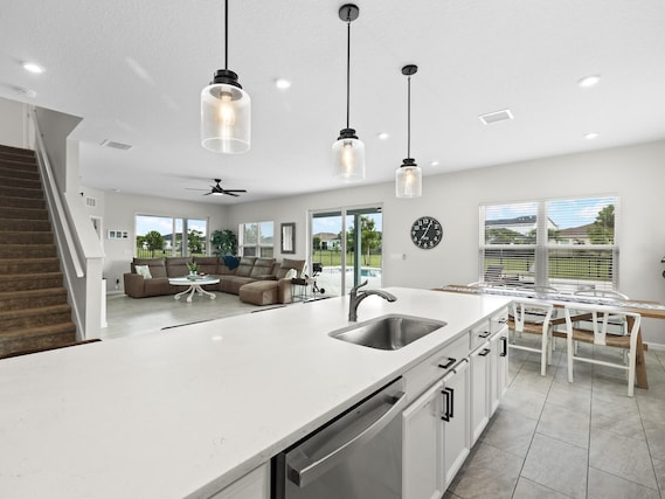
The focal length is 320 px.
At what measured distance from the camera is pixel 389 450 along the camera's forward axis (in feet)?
3.71

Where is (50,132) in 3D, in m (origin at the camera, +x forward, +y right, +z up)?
(4.59, -4.21, 1.74)

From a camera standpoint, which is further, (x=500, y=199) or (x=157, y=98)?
(x=500, y=199)

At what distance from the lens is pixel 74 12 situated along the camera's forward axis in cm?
182

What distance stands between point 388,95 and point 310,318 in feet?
7.03

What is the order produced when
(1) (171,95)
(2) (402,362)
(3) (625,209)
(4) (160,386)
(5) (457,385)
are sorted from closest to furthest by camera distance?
(4) (160,386), (2) (402,362), (5) (457,385), (1) (171,95), (3) (625,209)

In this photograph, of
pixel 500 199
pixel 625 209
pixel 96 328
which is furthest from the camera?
pixel 500 199

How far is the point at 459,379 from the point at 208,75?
9.12 ft

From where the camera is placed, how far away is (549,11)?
6.22ft

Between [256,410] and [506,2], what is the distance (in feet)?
7.74

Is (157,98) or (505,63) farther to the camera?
(157,98)

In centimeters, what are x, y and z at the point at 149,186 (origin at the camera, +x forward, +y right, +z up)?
(716, -423, 145)

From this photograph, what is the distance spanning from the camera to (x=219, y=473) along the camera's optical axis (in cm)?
59

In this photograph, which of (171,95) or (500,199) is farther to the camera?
(500,199)

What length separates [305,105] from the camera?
309cm

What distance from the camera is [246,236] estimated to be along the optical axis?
32.9 ft

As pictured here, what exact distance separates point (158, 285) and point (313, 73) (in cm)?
683

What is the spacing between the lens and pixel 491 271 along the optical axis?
211 inches

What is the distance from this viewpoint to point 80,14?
6.03 feet

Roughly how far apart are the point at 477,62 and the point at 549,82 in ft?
2.54

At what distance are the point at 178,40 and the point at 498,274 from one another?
5.23m

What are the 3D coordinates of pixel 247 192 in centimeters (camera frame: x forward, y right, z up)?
(750, -204, 136)

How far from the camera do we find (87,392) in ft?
2.94
